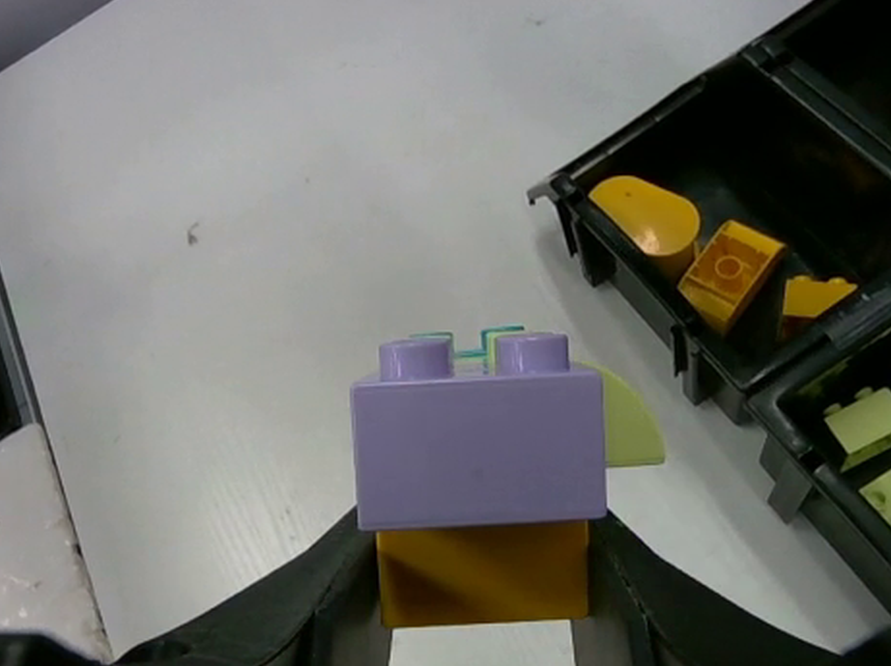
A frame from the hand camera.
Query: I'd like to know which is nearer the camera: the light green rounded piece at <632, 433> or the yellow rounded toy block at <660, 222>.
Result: light green rounded piece
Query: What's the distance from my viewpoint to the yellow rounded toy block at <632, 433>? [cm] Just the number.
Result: 12.8
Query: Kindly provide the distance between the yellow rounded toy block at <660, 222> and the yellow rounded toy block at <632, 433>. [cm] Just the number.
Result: 28.7
